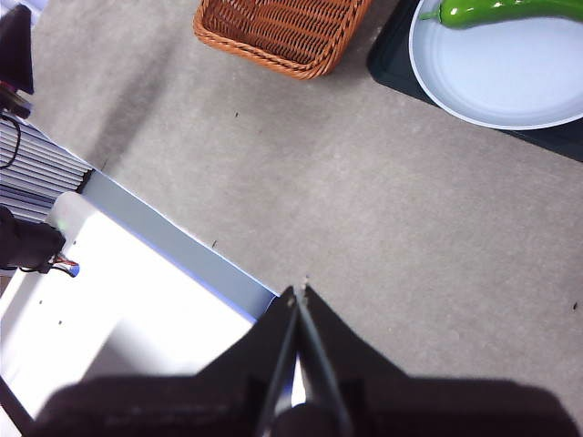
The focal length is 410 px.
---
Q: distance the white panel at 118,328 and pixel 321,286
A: 0.26 meters
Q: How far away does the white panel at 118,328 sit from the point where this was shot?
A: 0.49 meters
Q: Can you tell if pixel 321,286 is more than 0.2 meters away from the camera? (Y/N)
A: Y
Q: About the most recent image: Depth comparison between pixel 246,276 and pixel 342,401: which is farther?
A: pixel 246,276
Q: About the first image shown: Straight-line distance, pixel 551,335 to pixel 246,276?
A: 0.29 meters
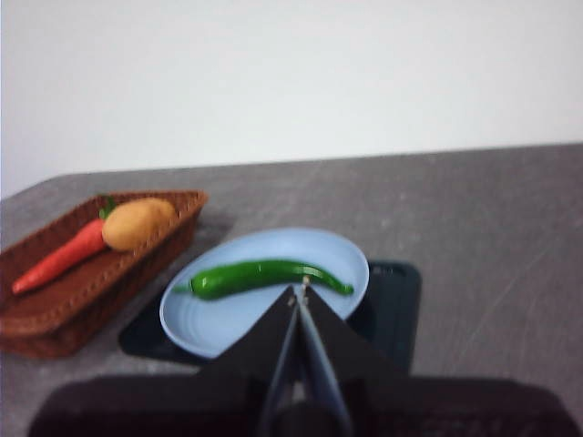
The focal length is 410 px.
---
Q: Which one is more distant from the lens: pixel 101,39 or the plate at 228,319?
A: pixel 101,39
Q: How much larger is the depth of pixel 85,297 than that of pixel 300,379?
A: 0.22 meters
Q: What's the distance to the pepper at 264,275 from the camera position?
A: 0.42 meters
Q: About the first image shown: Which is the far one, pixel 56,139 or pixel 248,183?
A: pixel 56,139
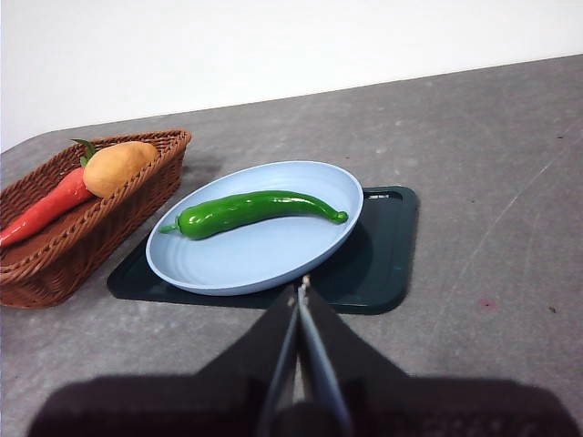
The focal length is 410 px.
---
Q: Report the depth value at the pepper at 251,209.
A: 0.39 meters
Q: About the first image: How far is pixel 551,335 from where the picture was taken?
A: 0.33 meters
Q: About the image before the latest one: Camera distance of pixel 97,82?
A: 0.84 meters
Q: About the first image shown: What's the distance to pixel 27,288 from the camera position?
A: 0.57 meters
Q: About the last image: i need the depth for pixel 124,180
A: 0.48 meters
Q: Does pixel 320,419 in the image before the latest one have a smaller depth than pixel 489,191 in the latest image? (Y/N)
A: Y
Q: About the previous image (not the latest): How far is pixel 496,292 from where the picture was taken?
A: 0.37 meters
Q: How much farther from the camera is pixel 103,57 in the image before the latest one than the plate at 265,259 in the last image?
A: 0.45 meters
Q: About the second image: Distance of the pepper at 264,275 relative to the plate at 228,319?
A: 0.06 meters
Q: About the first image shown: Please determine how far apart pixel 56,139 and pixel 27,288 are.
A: 0.22 meters
